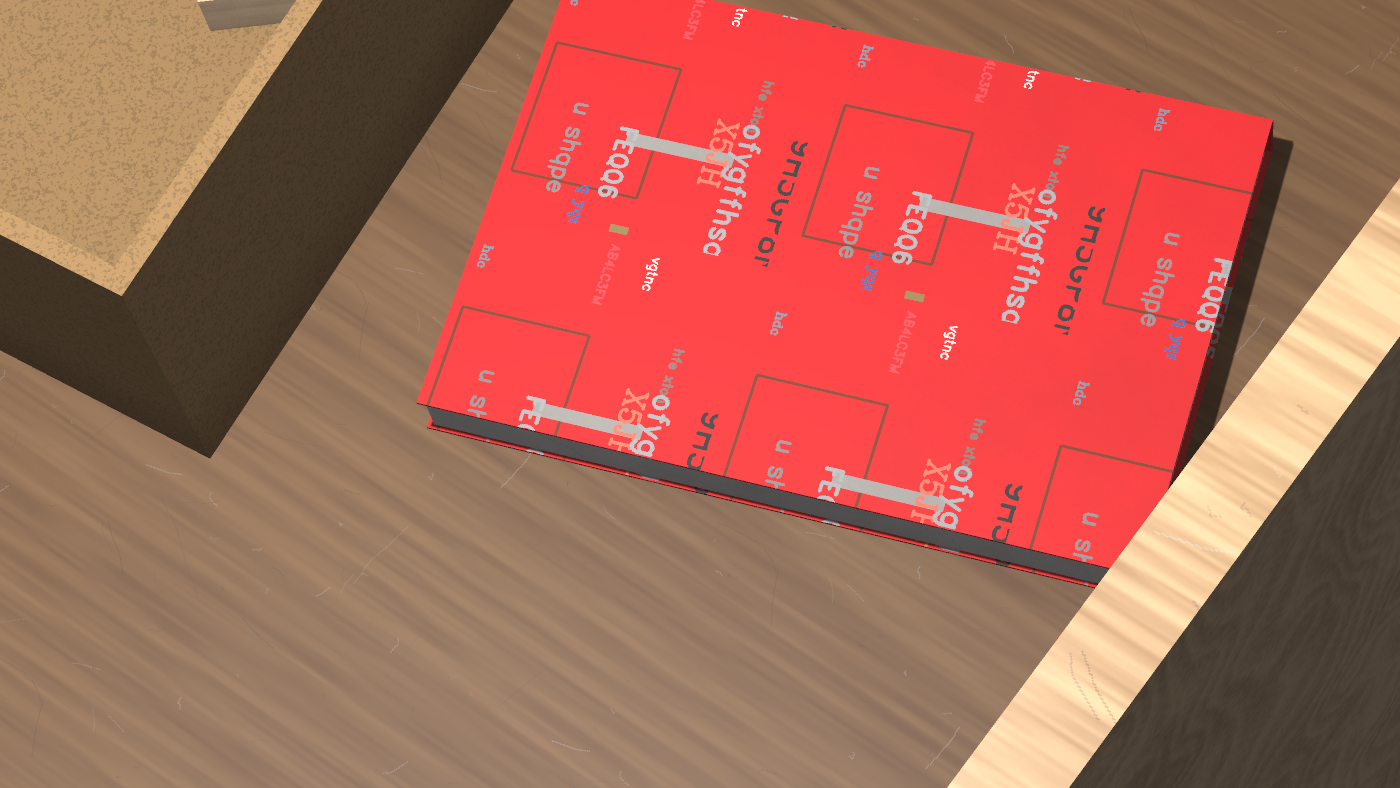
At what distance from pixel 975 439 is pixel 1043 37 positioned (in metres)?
0.15

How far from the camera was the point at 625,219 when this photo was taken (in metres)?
1.39

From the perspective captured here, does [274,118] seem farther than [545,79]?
No

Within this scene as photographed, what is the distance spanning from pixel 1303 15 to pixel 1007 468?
192mm

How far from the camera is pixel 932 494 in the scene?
1335mm

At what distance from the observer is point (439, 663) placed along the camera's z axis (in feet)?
4.44

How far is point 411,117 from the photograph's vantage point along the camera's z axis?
1415 millimetres

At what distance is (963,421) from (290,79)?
231 millimetres

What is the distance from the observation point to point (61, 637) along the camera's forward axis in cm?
137.1

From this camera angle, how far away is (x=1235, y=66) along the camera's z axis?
140.6 cm

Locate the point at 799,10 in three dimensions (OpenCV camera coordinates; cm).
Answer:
(3.3, -12.6, 143.4)

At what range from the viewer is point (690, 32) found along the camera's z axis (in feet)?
4.63

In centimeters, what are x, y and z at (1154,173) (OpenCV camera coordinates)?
(14.3, -6.9, 137.2)

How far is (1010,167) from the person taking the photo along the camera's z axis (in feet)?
4.52

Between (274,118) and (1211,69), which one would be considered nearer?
(274,118)

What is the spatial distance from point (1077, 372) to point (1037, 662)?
91mm

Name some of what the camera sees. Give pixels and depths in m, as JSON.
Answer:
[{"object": "book", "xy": [852, 280], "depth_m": 1.368}]
